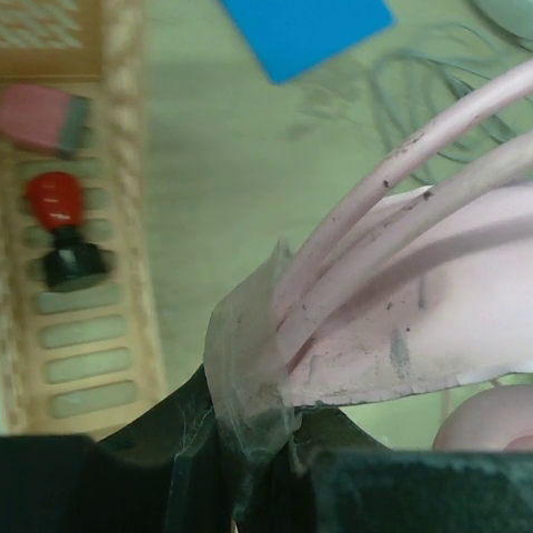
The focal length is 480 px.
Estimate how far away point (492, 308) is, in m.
0.079
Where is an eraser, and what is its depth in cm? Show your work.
Position in the image: (39, 111)
Endpoints: (32, 150), (47, 87)
Size in the image = sqrt((47 - 32)**2 + (150 - 87)**2) = 65 px
Real size ~ 4.5 cm
Distance = focal length * real size / size in the image = 480 * 4.5 / 65 = 33.2 cm
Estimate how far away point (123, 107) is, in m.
0.242
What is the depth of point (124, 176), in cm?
29.3
